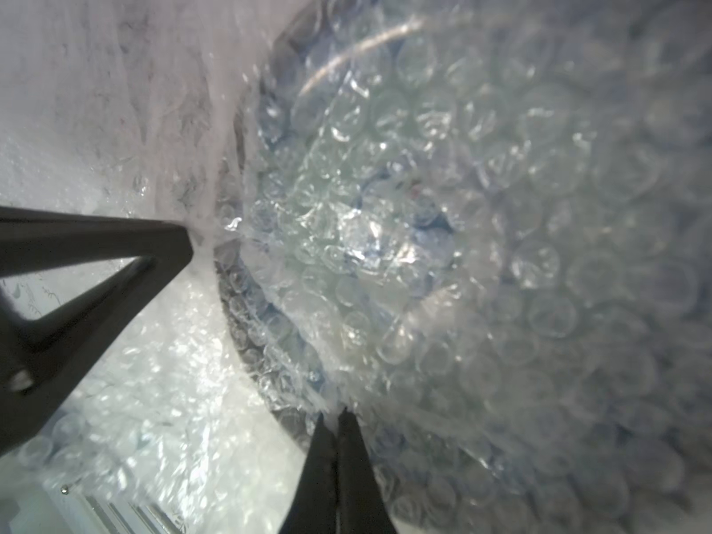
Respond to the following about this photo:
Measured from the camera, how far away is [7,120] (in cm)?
25.8

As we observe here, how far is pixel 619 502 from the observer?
88mm

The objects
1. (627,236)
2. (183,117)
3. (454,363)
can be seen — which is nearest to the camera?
(627,236)

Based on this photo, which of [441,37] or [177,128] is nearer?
[441,37]

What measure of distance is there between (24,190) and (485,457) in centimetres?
40.6

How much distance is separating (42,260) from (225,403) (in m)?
0.106

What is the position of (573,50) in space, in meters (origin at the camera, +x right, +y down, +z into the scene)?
(0.051, -0.048, 0.074)

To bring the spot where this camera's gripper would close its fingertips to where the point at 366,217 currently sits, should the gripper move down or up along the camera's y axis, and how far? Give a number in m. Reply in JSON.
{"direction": "up", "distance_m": 0.065}

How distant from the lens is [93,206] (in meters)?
0.200

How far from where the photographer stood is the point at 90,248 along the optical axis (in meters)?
0.092

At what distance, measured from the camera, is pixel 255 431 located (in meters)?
0.150

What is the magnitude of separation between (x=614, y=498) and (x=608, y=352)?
0.040 meters

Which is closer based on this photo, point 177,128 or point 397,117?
point 397,117

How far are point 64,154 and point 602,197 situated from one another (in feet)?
1.051

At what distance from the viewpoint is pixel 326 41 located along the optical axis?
9.5 cm

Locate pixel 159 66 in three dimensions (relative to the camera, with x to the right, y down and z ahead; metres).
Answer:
(-0.105, -0.099, 0.150)

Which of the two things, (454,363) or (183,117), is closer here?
(454,363)

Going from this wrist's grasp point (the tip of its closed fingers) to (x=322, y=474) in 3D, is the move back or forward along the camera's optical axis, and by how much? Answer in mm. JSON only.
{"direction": "back", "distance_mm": 27}

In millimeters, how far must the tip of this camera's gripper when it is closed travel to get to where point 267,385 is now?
59

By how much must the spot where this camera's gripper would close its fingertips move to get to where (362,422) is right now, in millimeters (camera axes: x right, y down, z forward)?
(8, 6, 20)

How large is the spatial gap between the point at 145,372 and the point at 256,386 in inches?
3.72

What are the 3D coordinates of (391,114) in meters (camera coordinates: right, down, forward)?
(0.010, -0.042, 0.089)

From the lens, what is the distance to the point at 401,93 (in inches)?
3.42

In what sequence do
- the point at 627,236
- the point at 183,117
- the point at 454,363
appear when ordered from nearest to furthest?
the point at 627,236, the point at 454,363, the point at 183,117

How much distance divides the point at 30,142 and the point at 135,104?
0.564 ft

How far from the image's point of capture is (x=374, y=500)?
0.063 meters

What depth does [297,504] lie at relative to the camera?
62 mm
